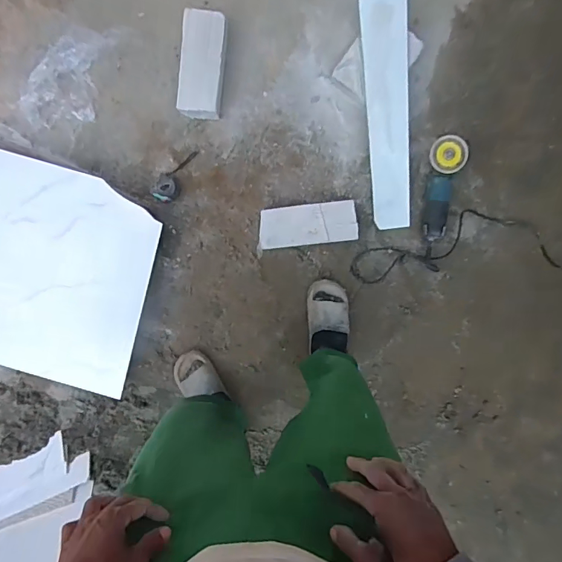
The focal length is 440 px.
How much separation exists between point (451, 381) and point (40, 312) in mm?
1288

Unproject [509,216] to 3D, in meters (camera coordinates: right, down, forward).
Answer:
(0.684, -0.192, 1.351)

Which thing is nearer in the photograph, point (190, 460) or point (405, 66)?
point (190, 460)

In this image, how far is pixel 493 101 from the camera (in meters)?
1.300

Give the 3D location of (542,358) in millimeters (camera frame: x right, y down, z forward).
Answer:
(803, 241, 1363)

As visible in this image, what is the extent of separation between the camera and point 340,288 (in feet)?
4.408

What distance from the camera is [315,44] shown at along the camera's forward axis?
53.05 inches

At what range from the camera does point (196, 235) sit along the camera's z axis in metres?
1.342

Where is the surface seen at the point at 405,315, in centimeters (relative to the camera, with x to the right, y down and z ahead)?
(38.7, 10.9, 137.5)

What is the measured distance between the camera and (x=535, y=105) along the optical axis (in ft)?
4.343

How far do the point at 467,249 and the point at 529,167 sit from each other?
0.294 meters

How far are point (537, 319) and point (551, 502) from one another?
633 millimetres

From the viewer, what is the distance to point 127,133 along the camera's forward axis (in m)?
1.361

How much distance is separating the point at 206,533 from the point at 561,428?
53.64 inches

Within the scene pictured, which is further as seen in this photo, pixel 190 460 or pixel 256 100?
pixel 256 100

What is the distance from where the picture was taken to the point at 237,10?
135.8 centimetres

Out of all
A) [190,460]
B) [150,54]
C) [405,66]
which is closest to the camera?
[190,460]

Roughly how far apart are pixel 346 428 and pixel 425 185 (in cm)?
87.8

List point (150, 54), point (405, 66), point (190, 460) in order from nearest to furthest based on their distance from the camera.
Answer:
point (190, 460), point (405, 66), point (150, 54)

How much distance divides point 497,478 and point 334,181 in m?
1.098

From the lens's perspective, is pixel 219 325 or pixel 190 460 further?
pixel 219 325

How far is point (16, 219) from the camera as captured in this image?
1.282m

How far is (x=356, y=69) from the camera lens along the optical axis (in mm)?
1253
